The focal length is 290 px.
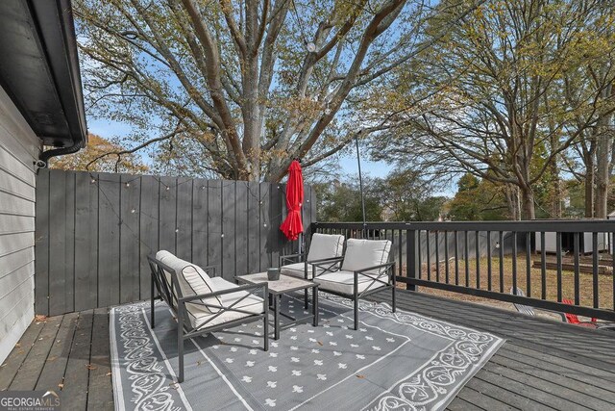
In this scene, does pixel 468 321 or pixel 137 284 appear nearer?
pixel 468 321

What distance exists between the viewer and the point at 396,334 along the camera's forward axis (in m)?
2.92

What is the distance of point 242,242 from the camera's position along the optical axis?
5.17 metres

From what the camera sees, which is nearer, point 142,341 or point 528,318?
point 142,341

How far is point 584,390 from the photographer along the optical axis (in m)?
1.99

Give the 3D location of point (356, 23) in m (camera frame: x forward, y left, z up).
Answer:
(7.55, -1.30, 4.77)

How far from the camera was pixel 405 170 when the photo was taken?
1303cm

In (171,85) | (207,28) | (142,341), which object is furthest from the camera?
(171,85)

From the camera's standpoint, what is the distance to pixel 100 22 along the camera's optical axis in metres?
6.41

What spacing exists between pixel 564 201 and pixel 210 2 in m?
20.9

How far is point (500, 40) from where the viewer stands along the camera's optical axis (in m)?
8.05

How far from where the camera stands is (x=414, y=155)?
12062 millimetres

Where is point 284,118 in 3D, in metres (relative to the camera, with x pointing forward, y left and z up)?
(9.80, 0.77, 2.95)

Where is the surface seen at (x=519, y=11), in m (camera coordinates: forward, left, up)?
(7.79, -5.74, 5.26)

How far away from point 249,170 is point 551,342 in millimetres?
6298

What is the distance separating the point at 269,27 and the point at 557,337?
8081 mm

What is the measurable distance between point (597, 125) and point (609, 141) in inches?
60.8

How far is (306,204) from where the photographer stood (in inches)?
236

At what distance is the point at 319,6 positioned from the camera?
7.43 metres

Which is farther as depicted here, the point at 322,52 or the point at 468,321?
the point at 322,52

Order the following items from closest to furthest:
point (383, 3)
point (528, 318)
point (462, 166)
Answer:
point (528, 318), point (383, 3), point (462, 166)

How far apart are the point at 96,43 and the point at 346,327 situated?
853 centimetres

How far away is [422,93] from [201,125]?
6.49 m
